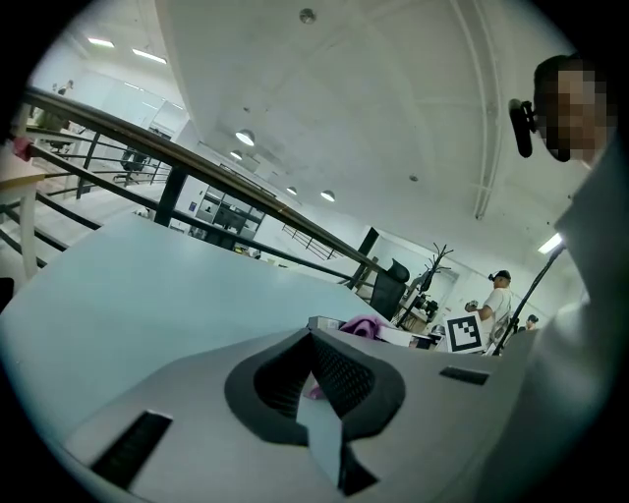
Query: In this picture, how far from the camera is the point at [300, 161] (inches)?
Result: 187.2 inches
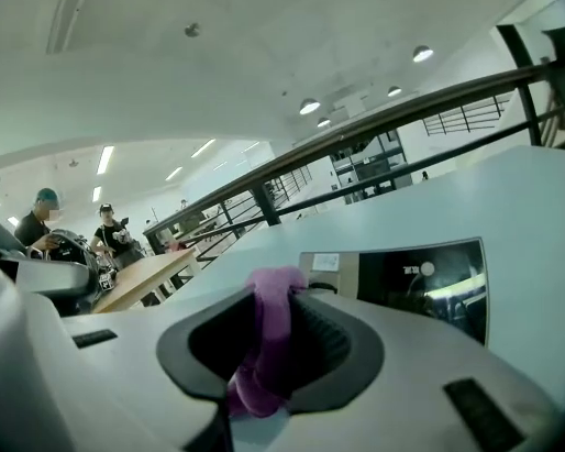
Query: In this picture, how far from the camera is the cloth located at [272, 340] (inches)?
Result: 3.8 inches
